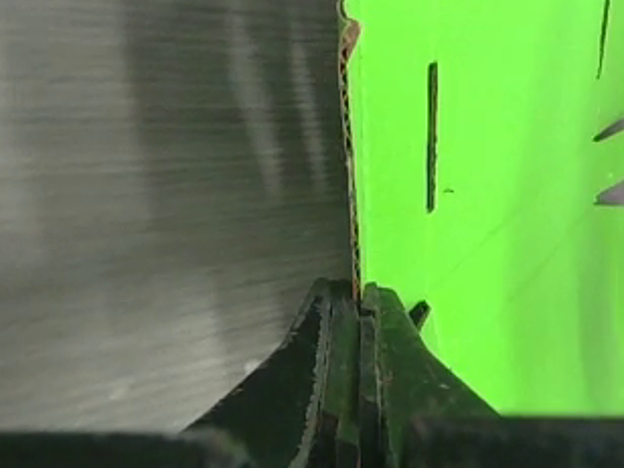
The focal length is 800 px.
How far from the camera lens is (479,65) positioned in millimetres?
193

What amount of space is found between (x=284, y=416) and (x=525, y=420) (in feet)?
0.177

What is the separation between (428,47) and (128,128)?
0.219 ft

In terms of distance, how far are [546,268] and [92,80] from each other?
0.496ft

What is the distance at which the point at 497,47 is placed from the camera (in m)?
0.199

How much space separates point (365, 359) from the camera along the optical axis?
0.105m

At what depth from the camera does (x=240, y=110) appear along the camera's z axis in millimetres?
191

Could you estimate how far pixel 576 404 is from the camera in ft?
0.887

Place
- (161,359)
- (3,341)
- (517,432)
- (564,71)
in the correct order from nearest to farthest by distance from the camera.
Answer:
1. (517,432)
2. (3,341)
3. (161,359)
4. (564,71)

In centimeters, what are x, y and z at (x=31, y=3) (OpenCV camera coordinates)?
(-5.5, -4.6, 16.0)

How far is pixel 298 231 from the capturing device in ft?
0.671

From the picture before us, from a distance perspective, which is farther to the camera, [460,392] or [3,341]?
[3,341]

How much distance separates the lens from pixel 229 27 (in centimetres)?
18.8

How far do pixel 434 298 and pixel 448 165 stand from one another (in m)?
0.033

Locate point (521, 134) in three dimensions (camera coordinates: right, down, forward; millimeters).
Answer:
(60, -28, 223)

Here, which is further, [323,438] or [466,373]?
[466,373]

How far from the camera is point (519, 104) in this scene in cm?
21.7

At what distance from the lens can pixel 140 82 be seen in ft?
0.576

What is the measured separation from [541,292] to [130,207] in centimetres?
13.7

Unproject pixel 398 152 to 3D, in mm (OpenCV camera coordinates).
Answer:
(18, -17, 163)

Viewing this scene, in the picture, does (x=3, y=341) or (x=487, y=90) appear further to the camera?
(x=487, y=90)

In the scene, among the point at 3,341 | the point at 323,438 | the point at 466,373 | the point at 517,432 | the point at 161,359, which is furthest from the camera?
the point at 466,373
